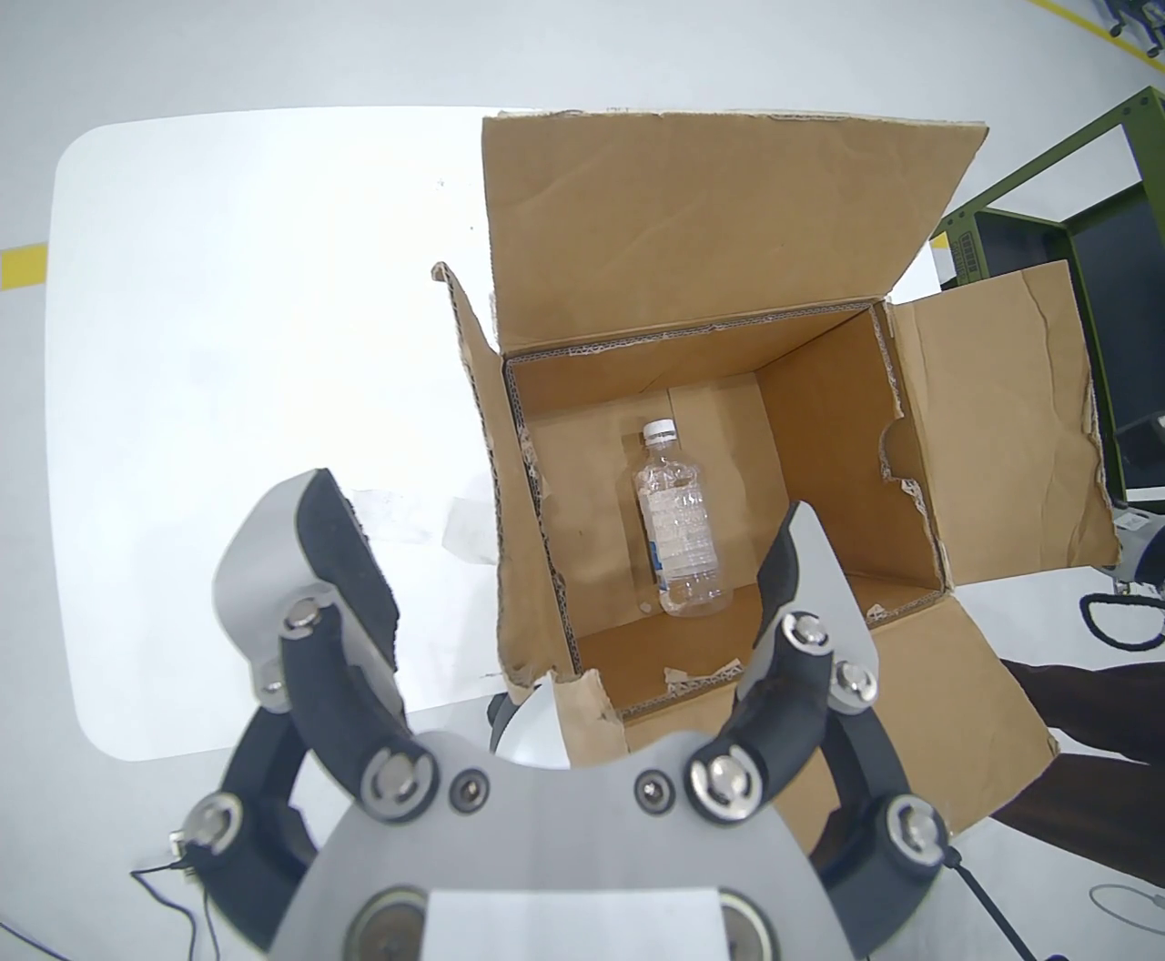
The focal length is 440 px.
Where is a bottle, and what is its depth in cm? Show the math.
Pixel: (685, 565)
Endpoints: (645, 525), (706, 512)
Size in pixels = √((706 − 645)² + (525 − 512)²) = 62 px
Physical size ≈ 6.0 cm
Depth = focal length × physical size / size in pixels = 440 × 6.0 / 62 = 42.6 cm
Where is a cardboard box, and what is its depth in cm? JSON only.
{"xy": [705, 271], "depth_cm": 25.8}
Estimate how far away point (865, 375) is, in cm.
35.4
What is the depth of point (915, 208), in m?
0.263
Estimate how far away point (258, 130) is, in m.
0.394
